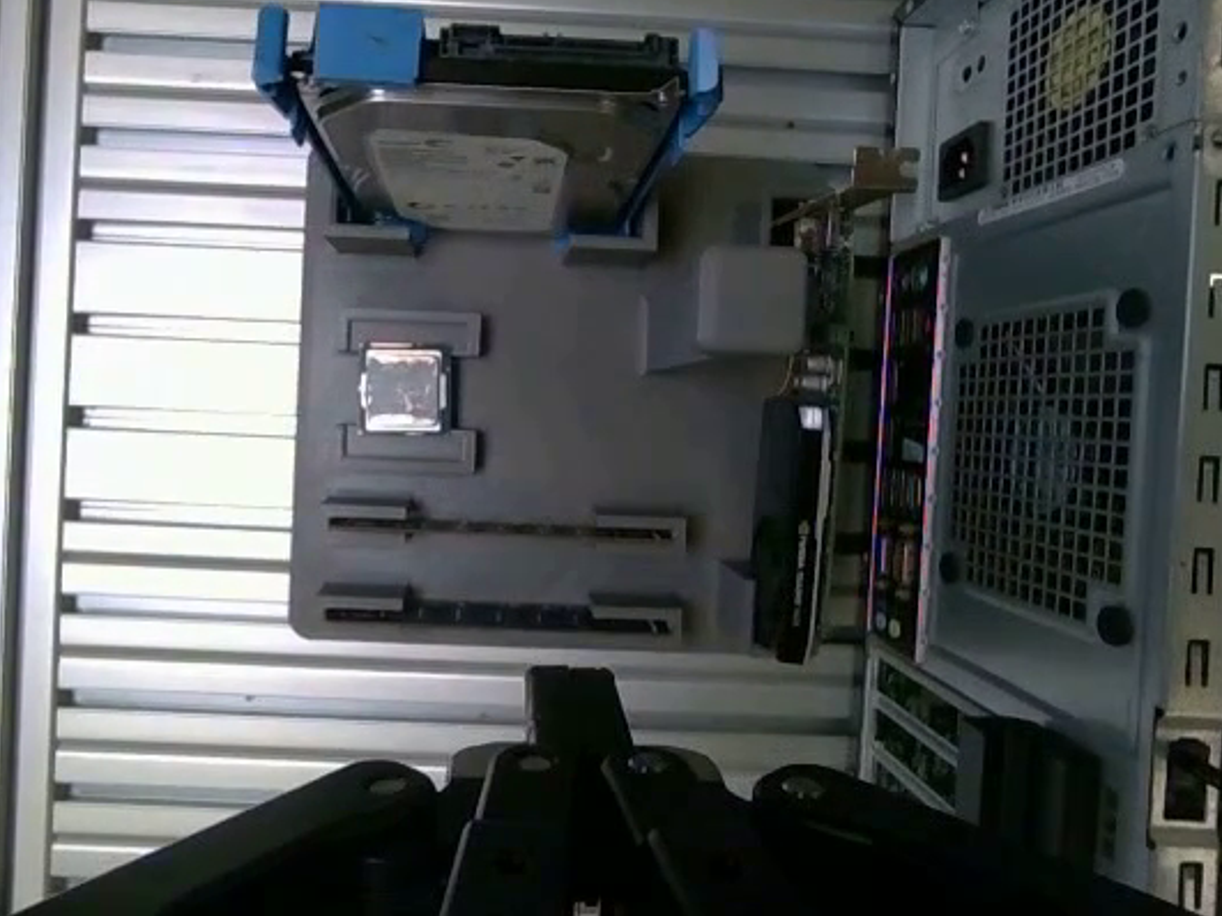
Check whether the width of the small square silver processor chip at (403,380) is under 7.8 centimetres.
yes
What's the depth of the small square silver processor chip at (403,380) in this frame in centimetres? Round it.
roughly 36 centimetres
